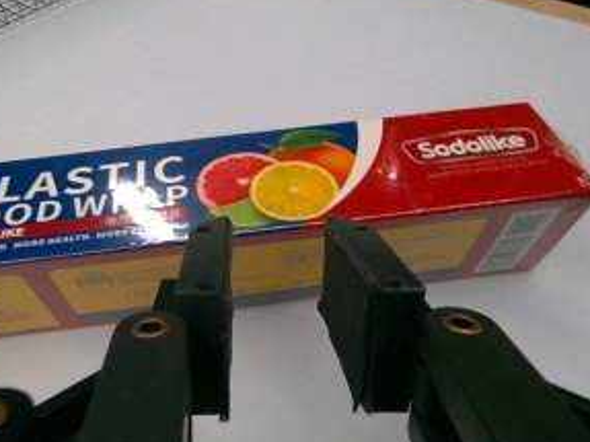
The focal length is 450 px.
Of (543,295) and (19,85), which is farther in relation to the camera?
(19,85)

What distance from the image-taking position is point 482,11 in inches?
14.24

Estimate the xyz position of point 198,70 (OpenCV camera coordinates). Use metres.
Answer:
(-0.066, -0.102, 0.299)

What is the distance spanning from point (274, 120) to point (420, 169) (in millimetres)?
121

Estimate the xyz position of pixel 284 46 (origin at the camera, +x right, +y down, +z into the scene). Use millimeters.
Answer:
(-8, -125, 322)

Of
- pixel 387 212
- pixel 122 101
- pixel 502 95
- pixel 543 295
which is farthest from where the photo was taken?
pixel 502 95

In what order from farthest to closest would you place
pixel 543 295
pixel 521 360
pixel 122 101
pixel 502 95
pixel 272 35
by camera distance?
pixel 272 35 > pixel 502 95 > pixel 122 101 > pixel 543 295 > pixel 521 360

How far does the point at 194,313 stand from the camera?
0.072m

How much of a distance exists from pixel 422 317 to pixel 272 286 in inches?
4.29

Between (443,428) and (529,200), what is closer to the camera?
(443,428)

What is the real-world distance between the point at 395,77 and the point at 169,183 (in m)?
0.197

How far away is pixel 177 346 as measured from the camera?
64mm

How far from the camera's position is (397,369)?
8.0cm

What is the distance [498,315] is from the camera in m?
0.199

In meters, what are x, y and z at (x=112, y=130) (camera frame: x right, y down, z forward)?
(-0.110, -0.054, 0.257)

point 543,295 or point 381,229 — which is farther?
point 543,295

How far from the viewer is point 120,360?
0.195 ft

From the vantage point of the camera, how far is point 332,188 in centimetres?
16.5

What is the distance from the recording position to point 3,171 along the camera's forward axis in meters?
0.162

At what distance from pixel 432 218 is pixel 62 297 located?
13.8cm

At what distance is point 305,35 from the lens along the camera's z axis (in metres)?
0.332

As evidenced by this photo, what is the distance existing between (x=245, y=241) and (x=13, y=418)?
4.16 inches

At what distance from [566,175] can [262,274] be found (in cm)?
11.6
